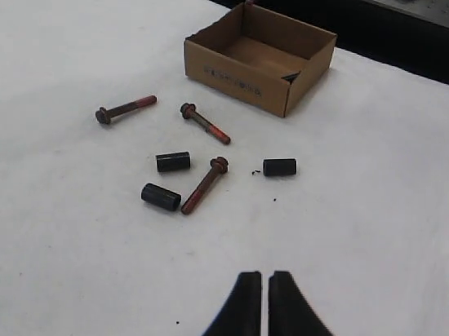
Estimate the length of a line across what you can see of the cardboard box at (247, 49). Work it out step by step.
Physical span ≈ 17.1 cm
Endpoints: (200, 30), (318, 79)
Span in pixels = √((318 − 200)² + (79 − 30)²) = 128 px
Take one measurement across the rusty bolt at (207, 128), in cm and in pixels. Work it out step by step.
Physical span ≈ 7.2 cm
Endpoints: (183, 105), (225, 145)
Span in pixels = √((225 − 183)² + (145 − 105)²) = 58 px
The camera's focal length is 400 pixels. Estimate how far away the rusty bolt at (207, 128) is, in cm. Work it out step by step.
Depth = focal length × physical span / span in pixels = 400 × 7.2 / 58 = 49.7 cm
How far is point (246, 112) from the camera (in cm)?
50.2
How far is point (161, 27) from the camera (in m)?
0.618
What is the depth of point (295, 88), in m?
0.485
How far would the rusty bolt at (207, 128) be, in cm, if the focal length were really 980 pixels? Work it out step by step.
Depth = focal length × physical span / span in pixels = 980 × 7.2 / 58 = 121.7 cm
